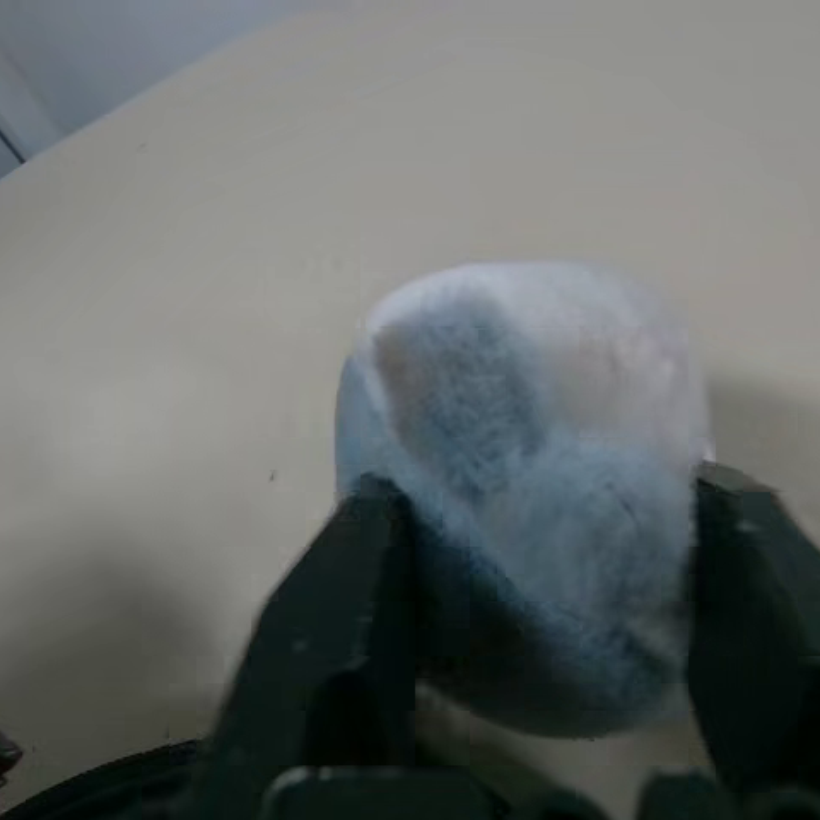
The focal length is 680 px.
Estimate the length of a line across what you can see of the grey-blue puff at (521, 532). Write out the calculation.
True size: about 5.6 cm
Endpoints: (521, 263), (521, 728)
Apparent size = 728 - 263 = 465 px
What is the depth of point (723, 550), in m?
0.071
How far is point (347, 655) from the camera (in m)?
0.060
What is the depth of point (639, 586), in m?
0.071
